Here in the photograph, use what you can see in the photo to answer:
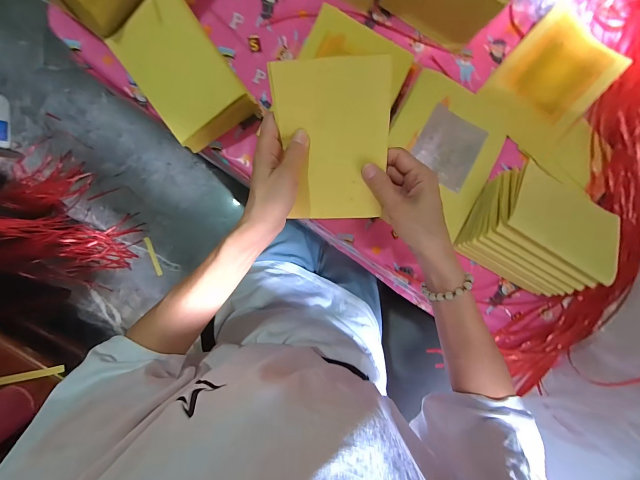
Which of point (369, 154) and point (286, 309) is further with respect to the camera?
point (286, 309)

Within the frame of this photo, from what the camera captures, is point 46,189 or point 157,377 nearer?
point 157,377

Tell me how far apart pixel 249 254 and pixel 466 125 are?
0.371m

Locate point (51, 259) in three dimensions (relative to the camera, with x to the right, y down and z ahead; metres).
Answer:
(-0.950, 0.069, 1.036)

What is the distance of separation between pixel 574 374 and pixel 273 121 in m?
0.567

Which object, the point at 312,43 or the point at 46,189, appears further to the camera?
the point at 46,189

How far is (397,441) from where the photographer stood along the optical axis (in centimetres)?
24.9

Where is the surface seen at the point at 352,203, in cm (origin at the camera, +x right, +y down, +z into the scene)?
(3.7, -4.2, 33.6)

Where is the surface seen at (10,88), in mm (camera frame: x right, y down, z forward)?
(-1102, -538, 1041)

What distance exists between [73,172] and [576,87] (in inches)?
58.52

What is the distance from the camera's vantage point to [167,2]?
374 millimetres

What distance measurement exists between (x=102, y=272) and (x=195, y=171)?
1.701 feet

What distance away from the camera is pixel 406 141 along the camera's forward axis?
43.3 centimetres

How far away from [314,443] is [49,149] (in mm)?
1393

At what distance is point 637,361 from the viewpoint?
396mm

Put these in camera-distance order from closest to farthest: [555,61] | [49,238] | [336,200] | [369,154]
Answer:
[369,154]
[336,200]
[555,61]
[49,238]

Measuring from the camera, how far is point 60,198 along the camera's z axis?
1059 mm

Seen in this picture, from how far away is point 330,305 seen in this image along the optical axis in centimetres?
62.4

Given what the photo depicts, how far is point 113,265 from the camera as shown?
3.665 ft

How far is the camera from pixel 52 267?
1.041 m

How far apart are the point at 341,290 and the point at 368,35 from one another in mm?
464

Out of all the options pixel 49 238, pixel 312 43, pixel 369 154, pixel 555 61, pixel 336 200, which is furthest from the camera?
pixel 49 238

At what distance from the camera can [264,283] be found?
56.7cm
